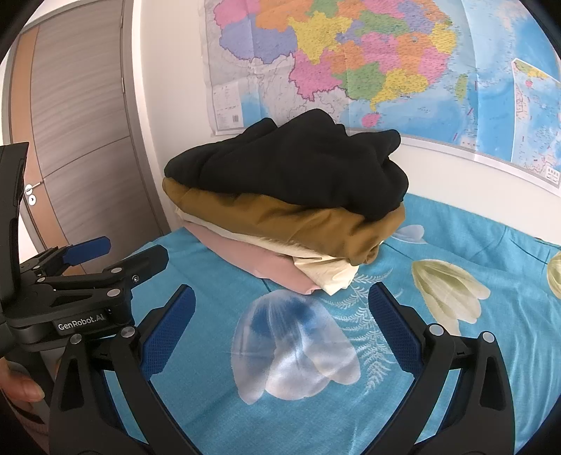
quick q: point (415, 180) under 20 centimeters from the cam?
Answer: No
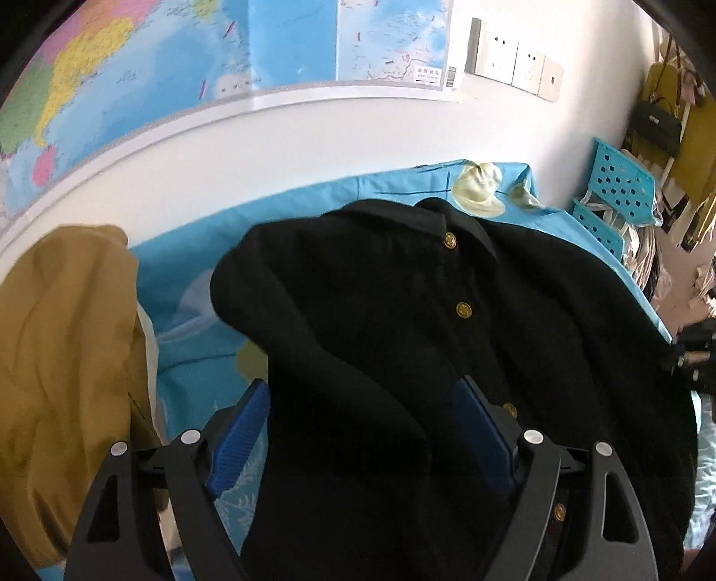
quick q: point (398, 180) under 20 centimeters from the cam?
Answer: No
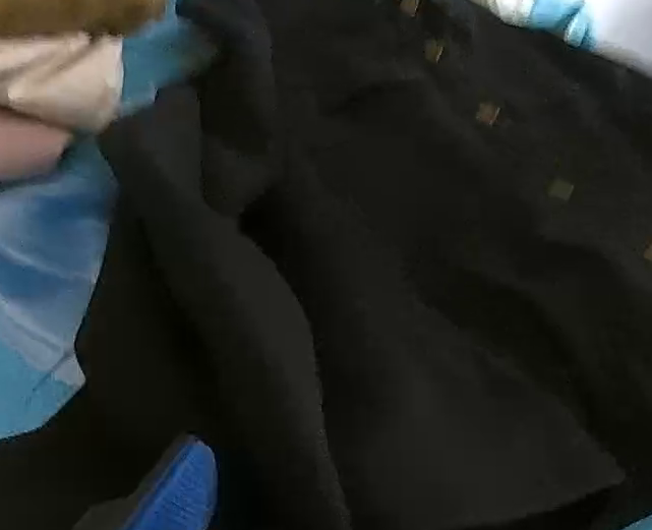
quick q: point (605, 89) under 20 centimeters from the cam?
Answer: No
